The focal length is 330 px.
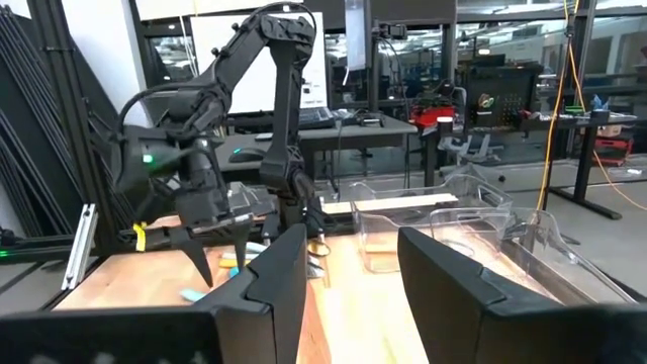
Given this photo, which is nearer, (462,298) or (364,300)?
(462,298)

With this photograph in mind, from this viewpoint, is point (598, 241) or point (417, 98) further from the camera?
point (417, 98)

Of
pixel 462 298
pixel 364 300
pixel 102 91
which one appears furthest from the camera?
pixel 102 91

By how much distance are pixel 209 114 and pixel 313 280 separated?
0.957 feet

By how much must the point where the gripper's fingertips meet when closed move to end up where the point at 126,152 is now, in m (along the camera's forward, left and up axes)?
(0.280, 0.254, 0.053)

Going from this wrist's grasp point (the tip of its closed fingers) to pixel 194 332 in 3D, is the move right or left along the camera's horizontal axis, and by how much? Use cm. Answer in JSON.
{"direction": "left", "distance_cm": 2.5}

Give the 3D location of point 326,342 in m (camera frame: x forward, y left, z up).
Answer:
(0.394, 0.005, -0.194)

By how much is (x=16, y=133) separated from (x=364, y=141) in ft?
7.967

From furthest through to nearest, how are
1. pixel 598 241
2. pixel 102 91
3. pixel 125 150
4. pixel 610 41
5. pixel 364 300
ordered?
pixel 610 41 → pixel 102 91 → pixel 598 241 → pixel 364 300 → pixel 125 150

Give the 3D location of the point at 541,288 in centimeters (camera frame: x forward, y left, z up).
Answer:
(45.9, -29.9, -15.2)

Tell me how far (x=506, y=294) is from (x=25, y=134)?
117.58 inches

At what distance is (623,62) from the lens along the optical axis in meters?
3.657

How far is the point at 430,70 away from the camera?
11.654 ft

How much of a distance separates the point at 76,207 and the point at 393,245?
2713 millimetres

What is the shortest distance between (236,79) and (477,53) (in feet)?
12.592

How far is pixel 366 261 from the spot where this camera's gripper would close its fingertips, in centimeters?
46.2

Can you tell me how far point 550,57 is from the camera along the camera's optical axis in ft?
11.899

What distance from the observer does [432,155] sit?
2809 millimetres

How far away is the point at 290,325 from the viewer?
76 mm

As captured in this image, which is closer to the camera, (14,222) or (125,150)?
(125,150)

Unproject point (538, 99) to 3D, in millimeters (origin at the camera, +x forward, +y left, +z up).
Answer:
(2248, -1440, 564)

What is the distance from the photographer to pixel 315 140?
3.387 ft

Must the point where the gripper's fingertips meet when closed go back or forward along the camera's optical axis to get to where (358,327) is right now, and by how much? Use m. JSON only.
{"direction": "forward", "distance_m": 0.306}

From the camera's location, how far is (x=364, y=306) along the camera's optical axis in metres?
0.450

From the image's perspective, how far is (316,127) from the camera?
1.128 m

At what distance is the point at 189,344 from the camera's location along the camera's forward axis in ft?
0.114

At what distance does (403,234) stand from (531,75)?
2474mm
